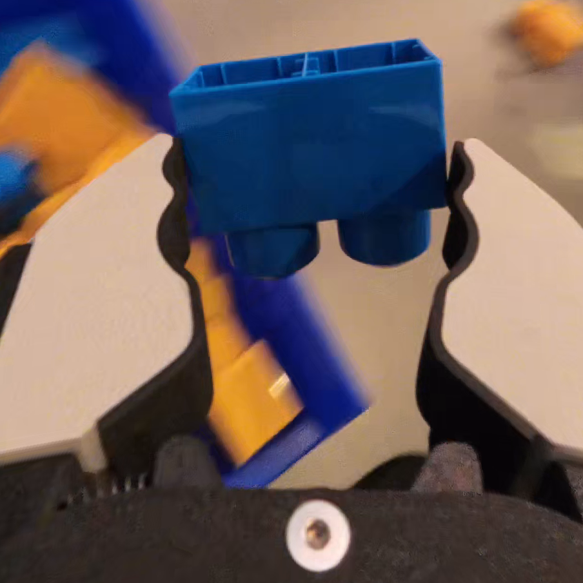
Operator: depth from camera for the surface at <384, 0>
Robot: 38.8cm
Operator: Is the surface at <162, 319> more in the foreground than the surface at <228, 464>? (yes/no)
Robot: yes
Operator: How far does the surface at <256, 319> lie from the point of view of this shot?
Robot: 28.3cm
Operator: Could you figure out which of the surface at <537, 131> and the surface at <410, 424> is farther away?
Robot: the surface at <537, 131>
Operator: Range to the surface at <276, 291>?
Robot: 25.1cm
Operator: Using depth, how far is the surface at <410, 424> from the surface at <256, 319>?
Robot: 13.2cm
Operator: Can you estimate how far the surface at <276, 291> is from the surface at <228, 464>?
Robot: 9.5cm
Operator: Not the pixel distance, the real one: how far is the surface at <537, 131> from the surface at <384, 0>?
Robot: 17.2cm
